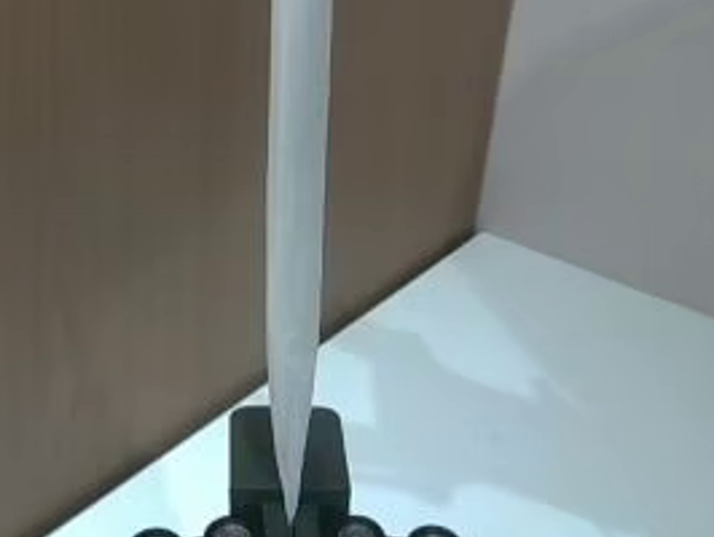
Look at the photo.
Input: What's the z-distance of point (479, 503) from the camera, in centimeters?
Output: Roughly 49.9 centimeters.
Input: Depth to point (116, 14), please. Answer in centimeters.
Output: Estimated at 37.5 centimeters.
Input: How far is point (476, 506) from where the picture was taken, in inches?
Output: Point (476, 506) sits about 19.6 inches away.
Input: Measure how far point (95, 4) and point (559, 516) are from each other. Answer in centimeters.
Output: roughly 30.6 centimeters
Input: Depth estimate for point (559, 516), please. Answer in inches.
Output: The depth is 19.6 inches.
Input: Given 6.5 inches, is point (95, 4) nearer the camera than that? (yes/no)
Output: No.
